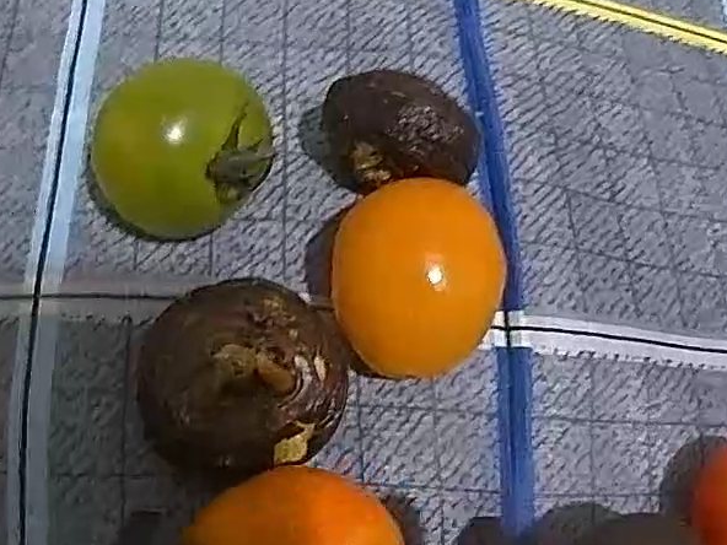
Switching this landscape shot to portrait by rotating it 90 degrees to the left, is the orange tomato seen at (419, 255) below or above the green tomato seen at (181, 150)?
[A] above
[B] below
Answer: A
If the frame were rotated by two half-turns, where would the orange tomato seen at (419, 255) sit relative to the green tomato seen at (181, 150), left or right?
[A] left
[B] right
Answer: B
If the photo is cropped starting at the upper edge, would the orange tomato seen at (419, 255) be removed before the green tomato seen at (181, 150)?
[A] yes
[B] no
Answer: B
